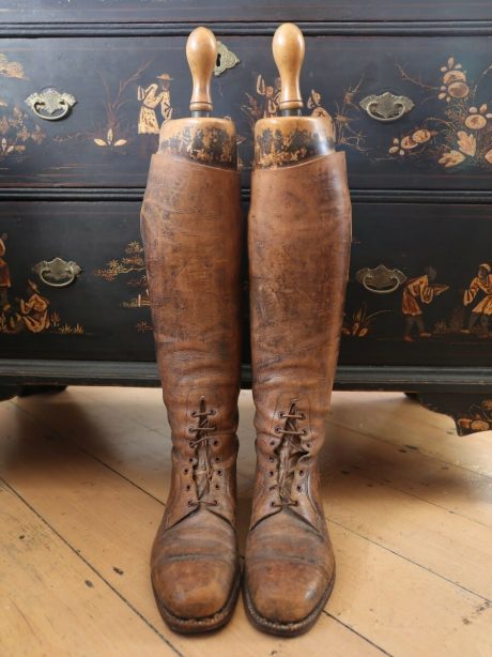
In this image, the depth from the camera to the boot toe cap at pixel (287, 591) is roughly 95.5 centimeters.
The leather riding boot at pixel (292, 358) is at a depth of 106.1 centimeters.
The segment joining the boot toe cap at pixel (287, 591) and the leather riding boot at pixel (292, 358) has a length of 24.1 centimeters.
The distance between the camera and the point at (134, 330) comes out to 120.2 centimeters.
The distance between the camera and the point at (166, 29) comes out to 112.1 centimeters.
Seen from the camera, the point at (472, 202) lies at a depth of 113.7 centimeters.
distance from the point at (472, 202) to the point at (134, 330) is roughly 41.9 centimeters
